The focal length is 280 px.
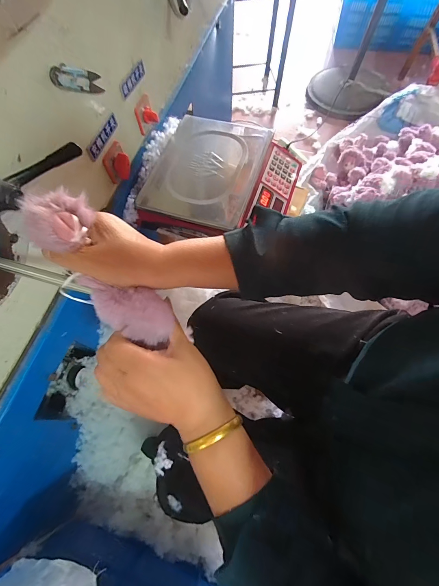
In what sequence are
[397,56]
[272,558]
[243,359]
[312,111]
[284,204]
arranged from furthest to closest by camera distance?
1. [397,56]
2. [312,111]
3. [284,204]
4. [243,359]
5. [272,558]

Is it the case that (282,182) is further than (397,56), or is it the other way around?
(397,56)

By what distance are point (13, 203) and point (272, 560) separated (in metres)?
0.442

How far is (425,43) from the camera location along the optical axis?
1565 millimetres

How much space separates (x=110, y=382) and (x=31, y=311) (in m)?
0.272

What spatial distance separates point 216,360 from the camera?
0.485 metres

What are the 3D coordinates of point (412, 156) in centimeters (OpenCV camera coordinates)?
(71.6, -50.5, 103.8)

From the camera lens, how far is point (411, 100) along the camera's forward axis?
1.285 meters

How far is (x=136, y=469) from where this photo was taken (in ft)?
2.402

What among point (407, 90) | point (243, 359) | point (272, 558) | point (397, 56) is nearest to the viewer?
point (272, 558)

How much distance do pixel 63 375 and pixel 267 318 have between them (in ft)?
1.544

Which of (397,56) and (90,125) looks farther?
(397,56)

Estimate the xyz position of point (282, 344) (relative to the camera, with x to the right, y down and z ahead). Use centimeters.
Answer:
(9.8, 7.9, 43.5)

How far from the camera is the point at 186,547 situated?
2.278ft

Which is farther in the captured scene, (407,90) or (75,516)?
(407,90)

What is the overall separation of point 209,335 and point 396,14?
2125mm

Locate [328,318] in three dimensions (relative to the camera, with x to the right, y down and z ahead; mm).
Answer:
(176, 41, 454)

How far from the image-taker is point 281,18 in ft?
3.873

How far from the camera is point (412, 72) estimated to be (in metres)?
1.609

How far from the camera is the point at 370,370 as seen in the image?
0.775 feet

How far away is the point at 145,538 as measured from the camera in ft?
2.324

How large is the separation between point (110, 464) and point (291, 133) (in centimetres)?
154.8

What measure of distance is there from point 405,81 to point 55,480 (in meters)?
2.348
